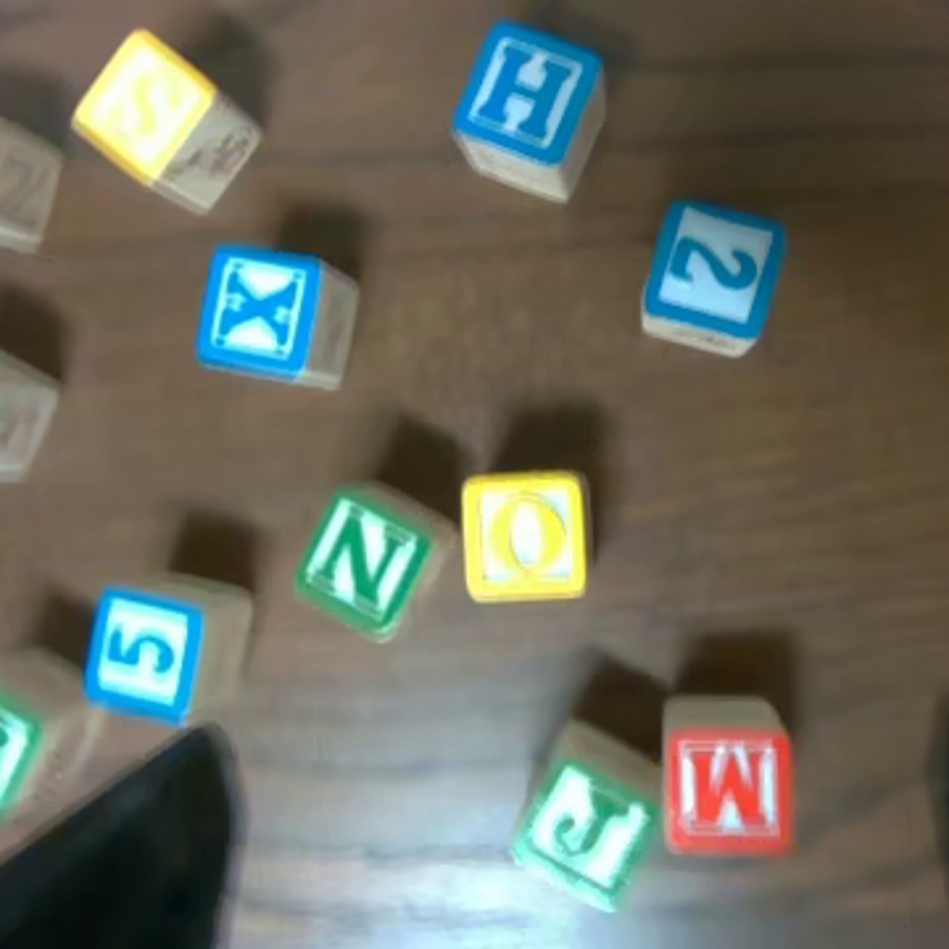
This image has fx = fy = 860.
Question: Determine whether the yellow block located at (148, 101) is positioned to the right of the gripper in the frame.
(A) No (B) Yes
Answer: A

Question: Camera distance of the yellow block located at (148, 101)?
(A) 887 mm (B) 229 mm (C) 451 mm
Answer: B

Question: The gripper should point straight at the half-hidden cube located at (715, 267). How far must it move in each in-plane direction?
(A) right: 38 mm, down: 29 mm (B) left: 38 mm, down: 29 mm (C) left: 38 mm, up: 29 mm (D) right: 38 mm, up: 29 mm
Answer: D

Question: How far forward is the yellow-faced cube located at (523, 510), measured from the fingertips along where the gripper points?
(A) 123 mm (B) 36 mm (C) 66 mm (D) 227 mm
Answer: A

Question: Say the depth of the half-hidden cube located at (715, 267).
(A) 569 mm (B) 348 mm (C) 130 mm (D) 213 mm
Answer: D

Question: State the lateral offset of the yellow-faced cube located at (523, 510) with respect to the gripper tips.
Answer: left: 10 mm

